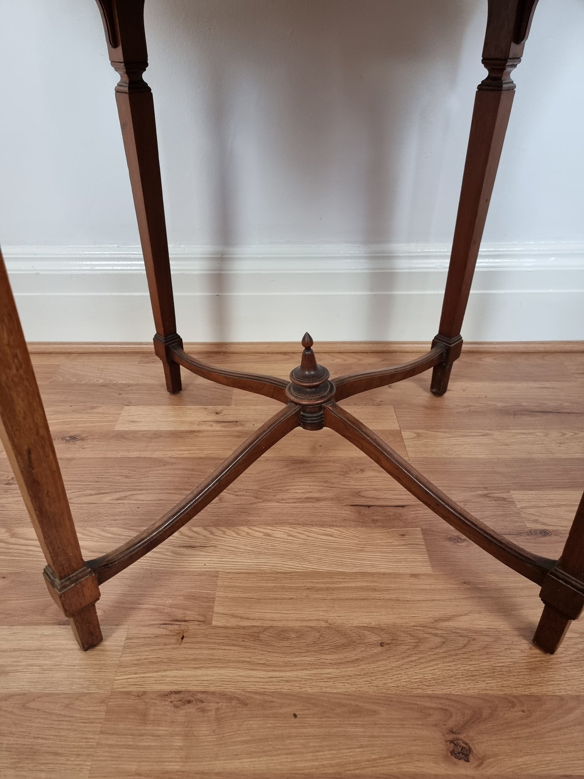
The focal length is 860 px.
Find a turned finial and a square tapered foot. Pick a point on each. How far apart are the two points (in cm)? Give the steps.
Turned finial: pixel (308, 365), depth ≈ 95.1 cm
Square tapered foot: pixel (551, 629), depth ≈ 81.2 cm
Gap across the image ≈ 34.1 cm
Depth gap = 95.1 - 81.2 = 13.9 cm
Total distance = √(gap across the image² + depth gap²) = √(34.1² + 13.9²) = 36.8 cm
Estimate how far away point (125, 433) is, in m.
1.14
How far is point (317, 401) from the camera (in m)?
0.95
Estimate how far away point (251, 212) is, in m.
1.27
